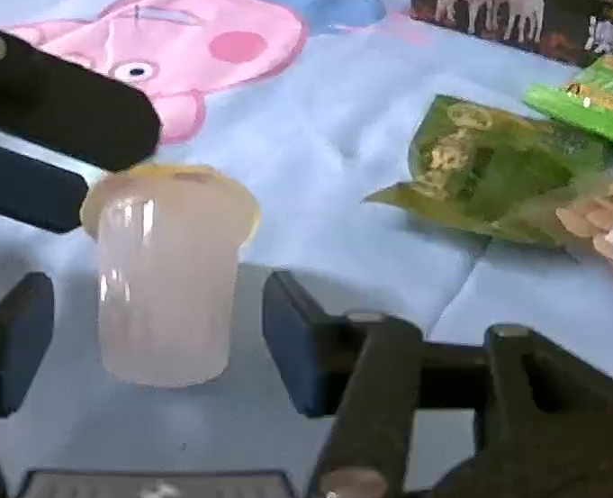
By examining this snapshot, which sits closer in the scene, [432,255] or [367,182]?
[432,255]

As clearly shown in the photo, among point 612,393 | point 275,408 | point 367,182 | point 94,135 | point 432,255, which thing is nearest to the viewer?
point 612,393

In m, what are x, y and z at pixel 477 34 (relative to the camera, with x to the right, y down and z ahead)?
(0.090, -0.104, 0.322)

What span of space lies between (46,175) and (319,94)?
5.13 inches

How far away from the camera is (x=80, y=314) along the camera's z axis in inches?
6.87

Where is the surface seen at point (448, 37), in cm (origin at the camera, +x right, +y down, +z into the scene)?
(7.4, -10.2, 31.9)

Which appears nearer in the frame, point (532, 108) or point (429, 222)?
point (429, 222)

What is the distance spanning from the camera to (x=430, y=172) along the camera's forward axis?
0.208 metres

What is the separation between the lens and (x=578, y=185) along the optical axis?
0.674 ft

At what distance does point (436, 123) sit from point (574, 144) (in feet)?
0.172

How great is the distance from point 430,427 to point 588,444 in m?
0.073

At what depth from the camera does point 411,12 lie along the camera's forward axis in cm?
33.8

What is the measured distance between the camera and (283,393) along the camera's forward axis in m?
0.160

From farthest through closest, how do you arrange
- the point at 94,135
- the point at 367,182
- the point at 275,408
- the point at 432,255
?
the point at 367,182 → the point at 432,255 → the point at 275,408 → the point at 94,135

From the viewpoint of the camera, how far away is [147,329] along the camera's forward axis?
0.433 ft

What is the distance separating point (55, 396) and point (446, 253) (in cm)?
11.6

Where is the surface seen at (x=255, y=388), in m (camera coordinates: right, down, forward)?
(-0.011, 0.034, 0.160)

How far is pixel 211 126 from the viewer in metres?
0.248

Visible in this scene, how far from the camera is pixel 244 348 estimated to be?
0.169m

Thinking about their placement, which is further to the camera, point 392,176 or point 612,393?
point 392,176

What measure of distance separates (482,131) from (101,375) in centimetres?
15.0

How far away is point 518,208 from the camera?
194 mm

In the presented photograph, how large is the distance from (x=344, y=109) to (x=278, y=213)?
70mm
